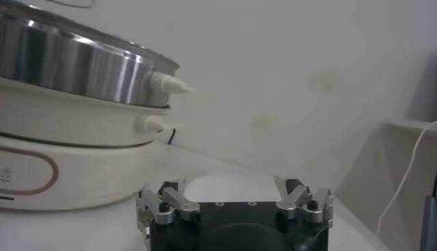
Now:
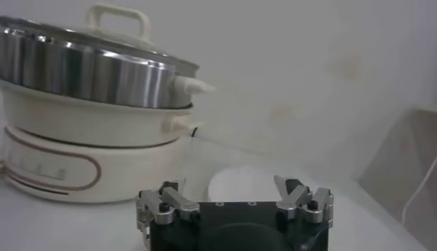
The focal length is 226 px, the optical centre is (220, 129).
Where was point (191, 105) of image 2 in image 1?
[168, 106]
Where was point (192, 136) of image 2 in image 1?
[167, 144]
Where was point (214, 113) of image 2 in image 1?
[193, 122]
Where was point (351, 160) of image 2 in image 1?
[328, 174]
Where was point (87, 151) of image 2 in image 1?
[42, 149]
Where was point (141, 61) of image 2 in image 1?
[115, 51]
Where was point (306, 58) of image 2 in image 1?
[286, 72]
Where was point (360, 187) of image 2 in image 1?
[336, 201]
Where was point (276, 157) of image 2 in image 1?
[254, 169]
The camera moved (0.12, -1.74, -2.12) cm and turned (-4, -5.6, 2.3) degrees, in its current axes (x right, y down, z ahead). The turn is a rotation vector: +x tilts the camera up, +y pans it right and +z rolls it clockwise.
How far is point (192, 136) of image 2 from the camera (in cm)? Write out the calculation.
In image 1: (167, 144)
Lens distortion: small
Corrected for the turn = (167, 144) rotated by (4, 5.6, -2.3) degrees = (190, 130)
Parallax in y = 130 - 136 = -6 px, too small to triangulate
Estimated depth ~ 75.0 cm
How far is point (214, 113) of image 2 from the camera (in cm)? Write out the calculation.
In image 1: (193, 122)
Lens distortion: small
Corrected for the turn = (193, 122) rotated by (4, 5.6, -2.3) degrees = (215, 107)
Parallax in y = 107 - 113 = -6 px, too small to triangulate
Estimated depth ~ 72.9 cm
